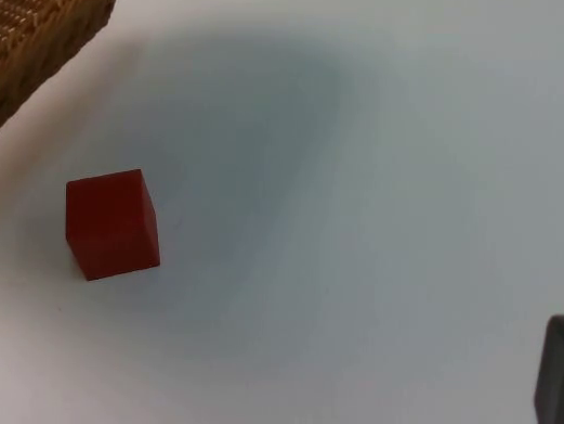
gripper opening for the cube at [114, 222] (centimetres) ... 5.9
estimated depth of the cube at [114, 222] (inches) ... 16.5
